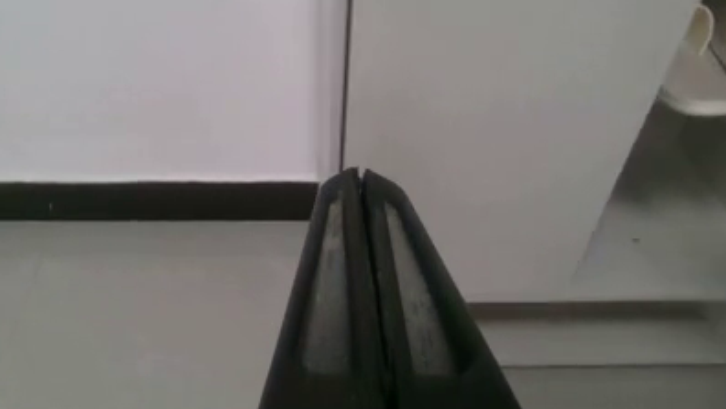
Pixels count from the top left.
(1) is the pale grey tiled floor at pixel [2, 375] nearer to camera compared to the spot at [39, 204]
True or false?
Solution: true
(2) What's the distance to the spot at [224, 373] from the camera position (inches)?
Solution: I'd say 30 in.
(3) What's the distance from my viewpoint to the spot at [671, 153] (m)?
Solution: I'd say 0.90 m.
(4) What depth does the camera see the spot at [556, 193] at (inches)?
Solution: It's roughly 24 in from the lens.
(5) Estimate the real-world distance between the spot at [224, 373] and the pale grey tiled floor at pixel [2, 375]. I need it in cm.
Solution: roughly 29 cm
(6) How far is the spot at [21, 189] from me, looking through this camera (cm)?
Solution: The camera is 86 cm from the spot at [21, 189].
